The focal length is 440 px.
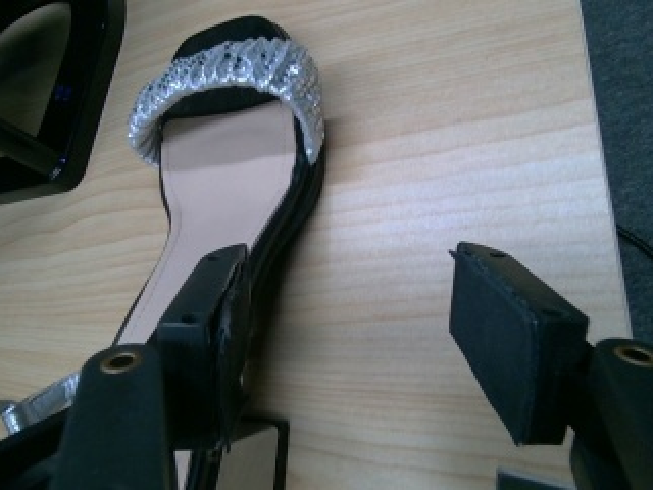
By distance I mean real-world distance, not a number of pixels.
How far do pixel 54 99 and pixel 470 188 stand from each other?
268mm

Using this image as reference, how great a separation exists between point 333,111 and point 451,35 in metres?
0.058

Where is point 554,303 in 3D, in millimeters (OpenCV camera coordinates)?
(38, 10, 74)

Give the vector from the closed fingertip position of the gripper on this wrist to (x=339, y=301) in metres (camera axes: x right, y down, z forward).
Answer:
(-0.001, 0.013, 0.055)

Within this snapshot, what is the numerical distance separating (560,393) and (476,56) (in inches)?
5.82

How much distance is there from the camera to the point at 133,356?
70 mm

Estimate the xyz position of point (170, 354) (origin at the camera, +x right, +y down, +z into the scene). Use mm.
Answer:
(-26, 18, 72)

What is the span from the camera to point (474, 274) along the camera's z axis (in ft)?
0.303

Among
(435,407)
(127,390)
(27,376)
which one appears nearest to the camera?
(127,390)

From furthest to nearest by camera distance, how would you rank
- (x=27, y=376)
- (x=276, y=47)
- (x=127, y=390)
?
(x=27, y=376) > (x=276, y=47) > (x=127, y=390)

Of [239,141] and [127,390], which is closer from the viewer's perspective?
[127,390]

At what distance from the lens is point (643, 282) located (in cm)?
65.2

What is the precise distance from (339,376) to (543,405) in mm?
93

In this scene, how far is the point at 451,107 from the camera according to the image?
6.91 inches

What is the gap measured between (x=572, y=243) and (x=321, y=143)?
3.82 inches

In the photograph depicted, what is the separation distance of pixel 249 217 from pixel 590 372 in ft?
0.414

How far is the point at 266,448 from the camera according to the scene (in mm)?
148

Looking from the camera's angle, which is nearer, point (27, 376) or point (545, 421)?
point (545, 421)

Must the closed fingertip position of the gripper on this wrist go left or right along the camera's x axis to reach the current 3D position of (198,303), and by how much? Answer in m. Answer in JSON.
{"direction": "left", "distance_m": 0.029}

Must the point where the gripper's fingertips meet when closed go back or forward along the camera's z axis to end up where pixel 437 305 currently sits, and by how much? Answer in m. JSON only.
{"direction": "forward", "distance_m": 0.039}

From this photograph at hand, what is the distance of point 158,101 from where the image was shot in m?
0.182

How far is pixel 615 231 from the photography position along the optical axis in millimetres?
137

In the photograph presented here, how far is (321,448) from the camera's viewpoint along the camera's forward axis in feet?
0.497

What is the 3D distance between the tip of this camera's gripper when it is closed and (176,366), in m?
0.052

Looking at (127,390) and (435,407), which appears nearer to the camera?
(127,390)

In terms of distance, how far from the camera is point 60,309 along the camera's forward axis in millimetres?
233

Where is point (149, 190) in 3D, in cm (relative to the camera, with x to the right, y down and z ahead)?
(-9.4, -2.9, 23.4)
